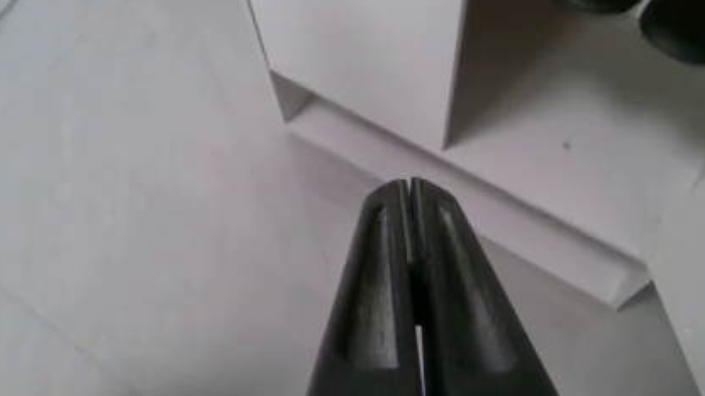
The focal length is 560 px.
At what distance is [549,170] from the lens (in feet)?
2.296

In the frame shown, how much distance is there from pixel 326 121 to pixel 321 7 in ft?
1.152

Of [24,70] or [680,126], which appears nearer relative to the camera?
[680,126]

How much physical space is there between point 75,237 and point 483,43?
2.324 feet

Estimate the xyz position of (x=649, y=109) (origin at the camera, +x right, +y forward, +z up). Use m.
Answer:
(0.394, 0.726, 0.118)

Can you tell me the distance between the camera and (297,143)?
3.050ft

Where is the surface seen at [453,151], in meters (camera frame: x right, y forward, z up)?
(0.132, 0.728, 0.061)

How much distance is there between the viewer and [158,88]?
3.368ft

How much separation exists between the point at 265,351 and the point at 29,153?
57.1cm

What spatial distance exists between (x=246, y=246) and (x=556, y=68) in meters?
0.525

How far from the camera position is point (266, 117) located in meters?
0.968

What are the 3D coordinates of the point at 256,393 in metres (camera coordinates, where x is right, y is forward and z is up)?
(-0.134, 0.766, -0.274)

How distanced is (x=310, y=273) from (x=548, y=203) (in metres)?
0.358

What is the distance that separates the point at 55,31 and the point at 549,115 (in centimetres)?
96.0

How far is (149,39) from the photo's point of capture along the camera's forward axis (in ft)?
3.558

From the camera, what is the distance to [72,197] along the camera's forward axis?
942mm

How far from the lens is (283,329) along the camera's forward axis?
0.801 metres

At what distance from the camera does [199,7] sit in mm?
1109

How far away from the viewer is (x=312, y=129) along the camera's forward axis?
0.915m
